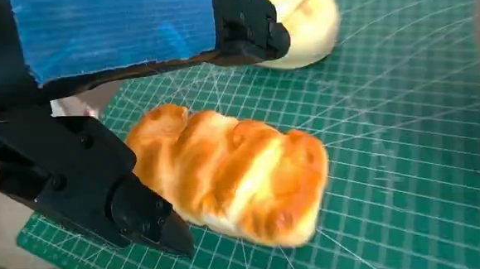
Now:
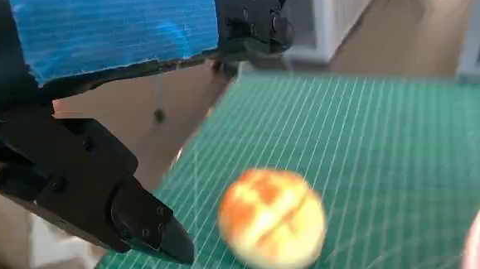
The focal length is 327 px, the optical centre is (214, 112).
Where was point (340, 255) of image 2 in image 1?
[351, 45]
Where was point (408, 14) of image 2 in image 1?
out of view
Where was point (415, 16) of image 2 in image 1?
out of view
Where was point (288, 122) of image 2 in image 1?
out of view
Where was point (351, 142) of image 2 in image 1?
out of view
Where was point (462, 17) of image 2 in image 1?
out of view
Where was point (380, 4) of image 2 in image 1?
out of view
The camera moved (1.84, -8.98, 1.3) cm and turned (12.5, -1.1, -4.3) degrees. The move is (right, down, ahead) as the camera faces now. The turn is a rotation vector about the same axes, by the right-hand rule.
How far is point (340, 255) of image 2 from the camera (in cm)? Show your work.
Same point in image 1: (351, 45)
Lens distortion: small
With the camera's turn undone = (351, 45) rotated by (-12.5, 1.1, 4.3) degrees = (358, 127)
Shift in y = 127 - 255 = -128 px
Pixels from centre = 127 - 112 = 15 px
Depth = (focal length × move down - pixels from centre × move ahead) / shift = (327 × (-8.98) - 15 × 1.3) / (-128) = (-2936.46 - 19.5) / (-128) = -2955.96 / (-128) = 23.1 cm
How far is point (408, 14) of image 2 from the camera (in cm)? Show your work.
Same point in image 1: out of view, so can't triangulate
Depth by eye ≈ 179.6 cm
